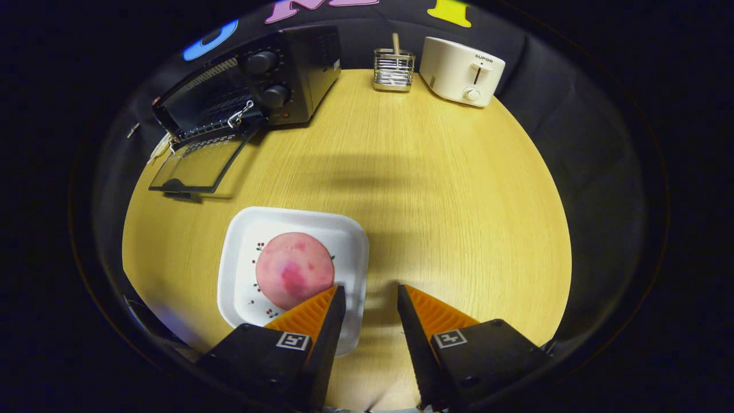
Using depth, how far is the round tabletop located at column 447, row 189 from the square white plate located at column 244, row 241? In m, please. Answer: 0.235
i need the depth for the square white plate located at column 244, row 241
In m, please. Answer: 0.171
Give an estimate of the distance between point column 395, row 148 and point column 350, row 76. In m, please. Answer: 0.323
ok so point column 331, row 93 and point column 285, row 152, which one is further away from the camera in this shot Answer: point column 331, row 93
